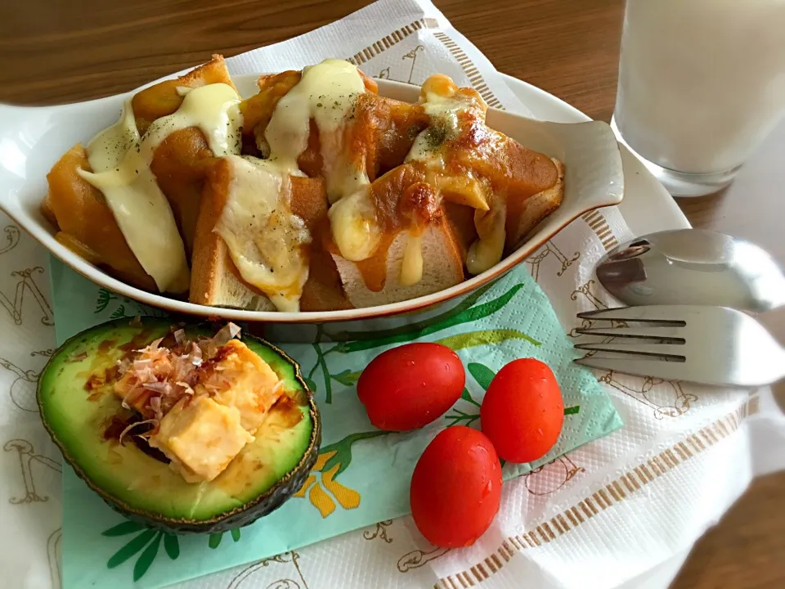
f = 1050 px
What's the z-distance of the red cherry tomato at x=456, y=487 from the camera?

Approx. 32.4 centimetres

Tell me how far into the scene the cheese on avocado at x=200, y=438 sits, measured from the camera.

Approx. 30.7 centimetres

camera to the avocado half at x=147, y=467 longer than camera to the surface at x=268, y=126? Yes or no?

No

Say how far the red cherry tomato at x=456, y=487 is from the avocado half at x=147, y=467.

Approx. 9.5 centimetres

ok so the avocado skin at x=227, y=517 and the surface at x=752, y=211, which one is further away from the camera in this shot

The surface at x=752, y=211

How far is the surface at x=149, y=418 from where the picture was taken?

Approx. 31.9 centimetres

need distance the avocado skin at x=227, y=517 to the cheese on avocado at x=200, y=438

Approx. 2.6 centimetres

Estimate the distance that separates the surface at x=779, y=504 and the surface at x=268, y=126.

Approx. 21.8 centimetres

